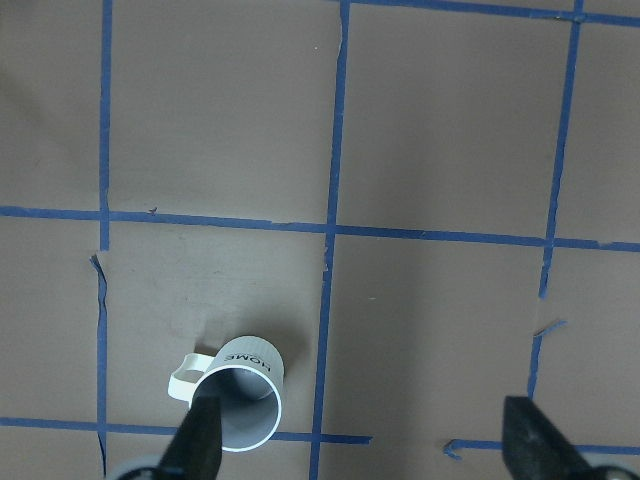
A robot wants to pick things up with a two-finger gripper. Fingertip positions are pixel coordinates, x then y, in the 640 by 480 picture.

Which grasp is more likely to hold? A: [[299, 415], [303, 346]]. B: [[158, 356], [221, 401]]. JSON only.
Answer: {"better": "B", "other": "slips"}

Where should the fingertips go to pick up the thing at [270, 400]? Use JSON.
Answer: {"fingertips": [[223, 434], [283, 369]]}

